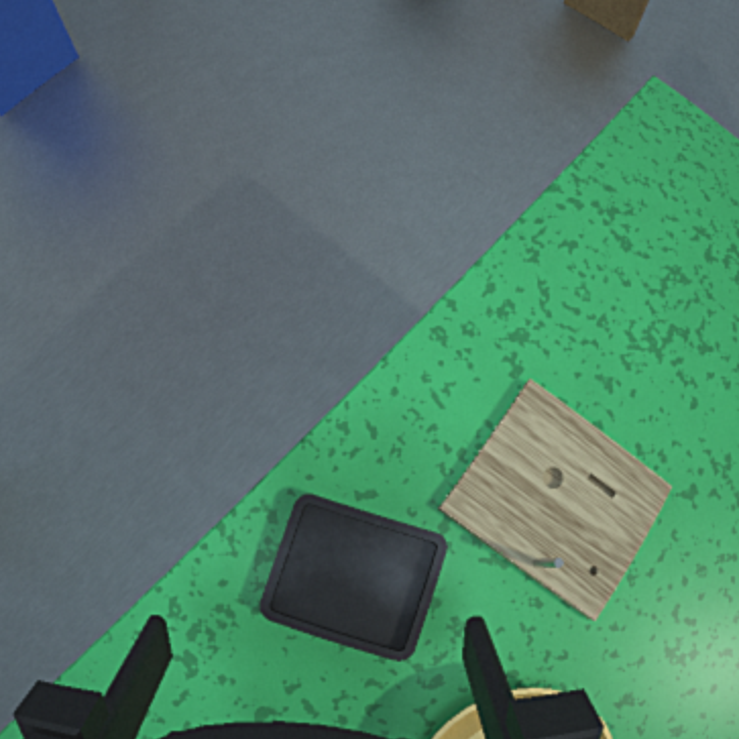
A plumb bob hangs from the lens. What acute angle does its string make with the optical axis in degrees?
19
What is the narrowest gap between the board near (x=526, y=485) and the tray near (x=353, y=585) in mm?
13
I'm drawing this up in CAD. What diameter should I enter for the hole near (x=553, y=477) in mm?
14
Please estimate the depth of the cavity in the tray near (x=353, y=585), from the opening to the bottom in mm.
8
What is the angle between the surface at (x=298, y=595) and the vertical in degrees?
90
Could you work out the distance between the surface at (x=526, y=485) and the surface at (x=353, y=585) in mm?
122
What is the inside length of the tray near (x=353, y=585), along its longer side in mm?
82
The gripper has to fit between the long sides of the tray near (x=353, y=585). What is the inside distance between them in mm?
68
